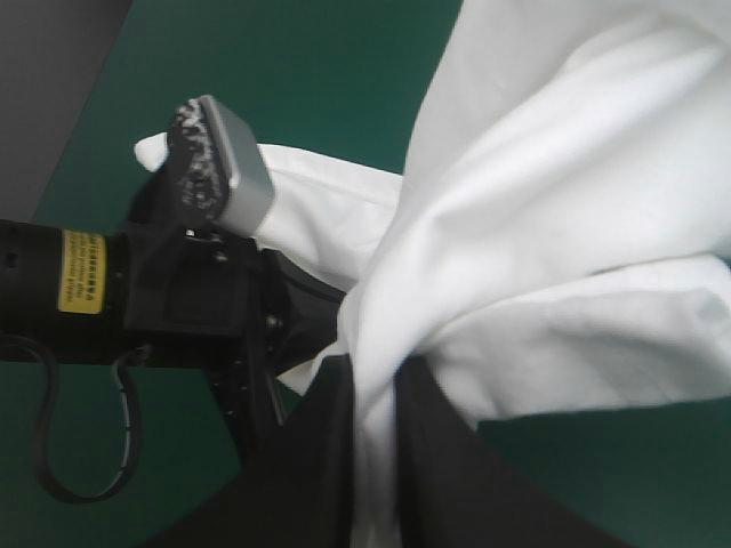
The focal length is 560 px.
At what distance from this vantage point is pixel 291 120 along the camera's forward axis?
436mm

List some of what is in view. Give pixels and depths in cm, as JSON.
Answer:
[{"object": "yellow label", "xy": [83, 272], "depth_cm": 22.1}]

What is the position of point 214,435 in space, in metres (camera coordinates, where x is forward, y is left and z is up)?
(0.399, 0.106, -0.133)

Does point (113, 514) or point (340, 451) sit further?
point (113, 514)

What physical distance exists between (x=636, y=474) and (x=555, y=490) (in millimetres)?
34

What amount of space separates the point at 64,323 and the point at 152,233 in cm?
4.8

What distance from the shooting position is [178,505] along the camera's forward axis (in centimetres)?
40.1

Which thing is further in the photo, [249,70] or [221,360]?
[249,70]

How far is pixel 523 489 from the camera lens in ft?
0.236

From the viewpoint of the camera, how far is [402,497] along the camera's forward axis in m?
0.099

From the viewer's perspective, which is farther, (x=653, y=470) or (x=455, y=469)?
(x=653, y=470)

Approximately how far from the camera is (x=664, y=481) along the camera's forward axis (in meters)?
0.225

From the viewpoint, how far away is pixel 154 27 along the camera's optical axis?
25.12 inches

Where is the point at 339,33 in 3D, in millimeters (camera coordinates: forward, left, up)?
(432, 19, 163)

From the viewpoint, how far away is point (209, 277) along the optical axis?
238 millimetres

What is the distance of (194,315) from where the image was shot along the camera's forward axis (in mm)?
233

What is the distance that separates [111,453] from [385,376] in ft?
1.432

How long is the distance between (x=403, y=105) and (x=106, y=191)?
382 millimetres
